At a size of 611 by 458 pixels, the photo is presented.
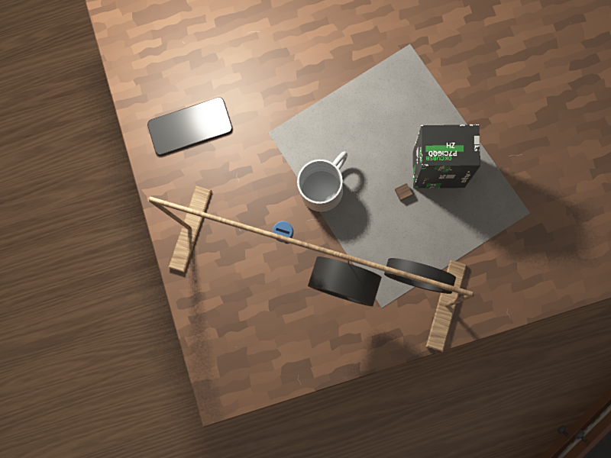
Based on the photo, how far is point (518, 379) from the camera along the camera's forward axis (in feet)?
7.008

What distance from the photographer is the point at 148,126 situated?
133.6 cm

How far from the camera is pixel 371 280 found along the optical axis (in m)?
1.081

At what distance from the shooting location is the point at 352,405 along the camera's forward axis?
215.4 cm

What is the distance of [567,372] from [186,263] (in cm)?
136.5

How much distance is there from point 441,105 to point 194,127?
46.4cm

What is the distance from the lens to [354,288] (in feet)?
3.498

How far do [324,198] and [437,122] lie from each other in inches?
9.97

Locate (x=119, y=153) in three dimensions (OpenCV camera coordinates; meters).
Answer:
(-0.616, -0.249, 2.335)

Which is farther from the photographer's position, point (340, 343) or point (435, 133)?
point (340, 343)

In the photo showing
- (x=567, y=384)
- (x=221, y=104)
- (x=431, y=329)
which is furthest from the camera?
(x=567, y=384)

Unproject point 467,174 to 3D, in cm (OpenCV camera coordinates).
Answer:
(27.1, -9.2, 118.4)

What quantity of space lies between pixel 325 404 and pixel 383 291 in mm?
996

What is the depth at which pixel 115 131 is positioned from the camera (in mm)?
2348

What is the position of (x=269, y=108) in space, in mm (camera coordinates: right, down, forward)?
(-67, -229, 1335)

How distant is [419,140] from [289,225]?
0.293 metres

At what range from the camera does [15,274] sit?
2.289 m

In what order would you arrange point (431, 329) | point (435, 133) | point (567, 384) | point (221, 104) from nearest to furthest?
point (435, 133)
point (431, 329)
point (221, 104)
point (567, 384)

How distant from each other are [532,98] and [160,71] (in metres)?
0.707

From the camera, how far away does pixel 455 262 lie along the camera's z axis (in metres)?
1.254

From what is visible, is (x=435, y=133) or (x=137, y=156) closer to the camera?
(x=435, y=133)

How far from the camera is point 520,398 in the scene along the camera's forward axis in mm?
2127
